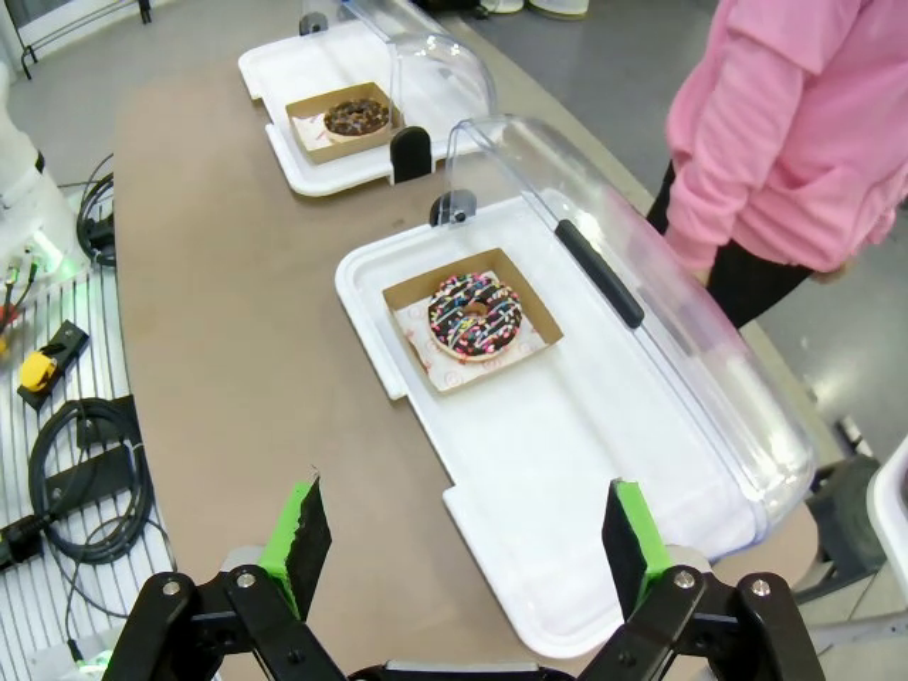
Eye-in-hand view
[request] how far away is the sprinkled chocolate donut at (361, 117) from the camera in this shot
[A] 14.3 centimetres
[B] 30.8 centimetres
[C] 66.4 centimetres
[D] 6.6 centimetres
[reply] [C]
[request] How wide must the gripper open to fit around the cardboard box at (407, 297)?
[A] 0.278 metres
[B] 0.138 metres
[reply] [B]
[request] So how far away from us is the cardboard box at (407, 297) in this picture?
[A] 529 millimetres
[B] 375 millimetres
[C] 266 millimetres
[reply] [A]
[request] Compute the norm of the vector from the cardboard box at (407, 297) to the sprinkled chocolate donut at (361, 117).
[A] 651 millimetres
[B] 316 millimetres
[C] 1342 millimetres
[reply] [B]
